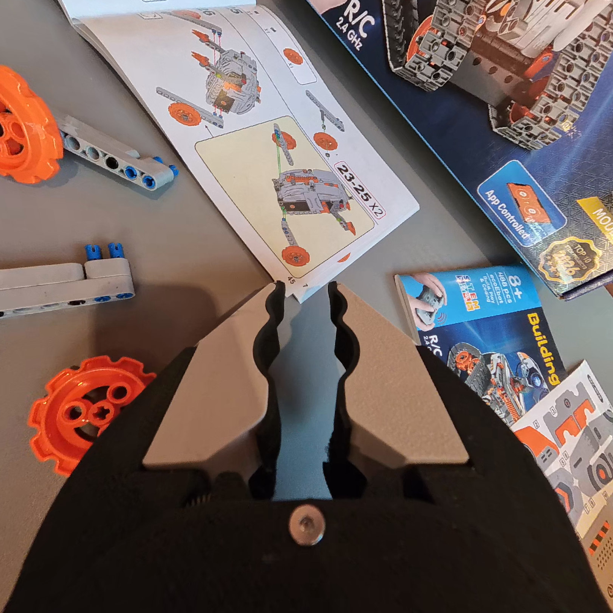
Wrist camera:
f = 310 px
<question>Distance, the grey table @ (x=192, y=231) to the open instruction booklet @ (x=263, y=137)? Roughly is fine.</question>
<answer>77 millimeters</answer>
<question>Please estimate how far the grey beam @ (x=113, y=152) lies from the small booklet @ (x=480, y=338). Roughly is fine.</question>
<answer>221 millimeters</answer>
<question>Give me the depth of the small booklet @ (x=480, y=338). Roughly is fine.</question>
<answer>194 millimeters</answer>
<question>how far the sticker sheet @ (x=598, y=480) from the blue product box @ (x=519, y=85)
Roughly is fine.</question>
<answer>248 millimeters</answer>
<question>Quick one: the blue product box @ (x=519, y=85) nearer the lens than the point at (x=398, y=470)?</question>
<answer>no</answer>
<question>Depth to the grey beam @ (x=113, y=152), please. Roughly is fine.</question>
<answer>134 millimeters</answer>
